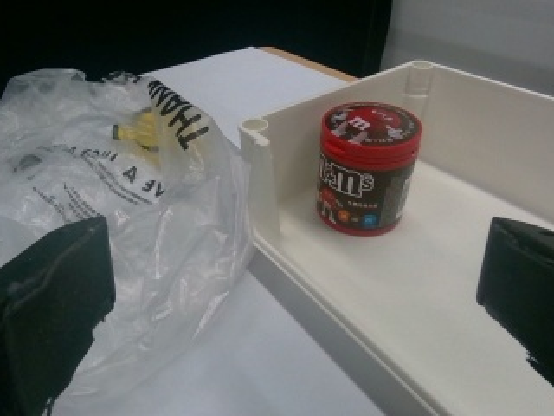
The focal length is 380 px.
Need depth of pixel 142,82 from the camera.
37.4 centimeters from the camera.
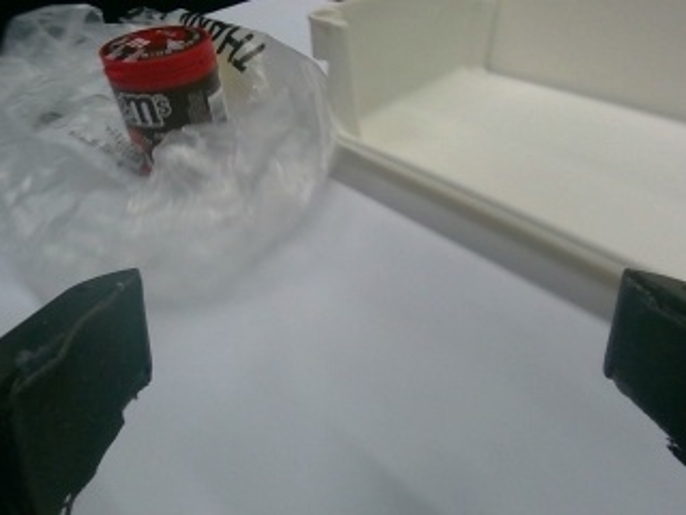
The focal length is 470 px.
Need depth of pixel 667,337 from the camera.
7.1 centimeters from the camera.
